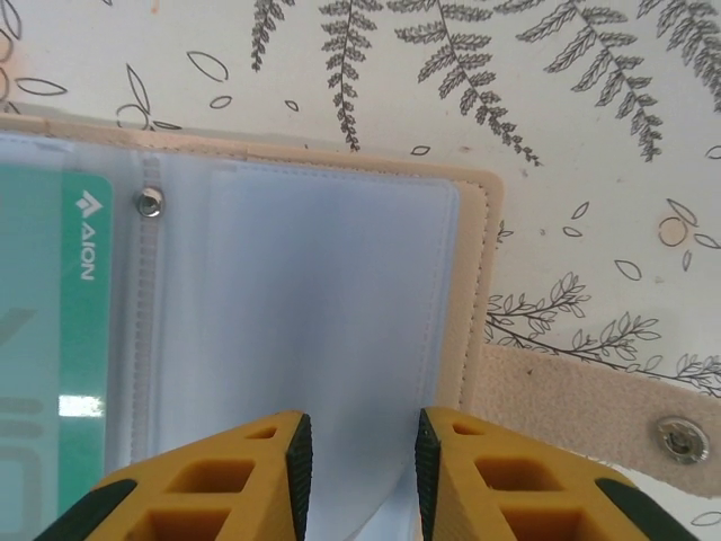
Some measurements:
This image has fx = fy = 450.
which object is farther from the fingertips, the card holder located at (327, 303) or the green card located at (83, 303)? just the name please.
the green card
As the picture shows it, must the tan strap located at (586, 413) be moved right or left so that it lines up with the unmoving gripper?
left
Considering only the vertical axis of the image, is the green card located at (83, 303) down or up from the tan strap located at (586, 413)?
up
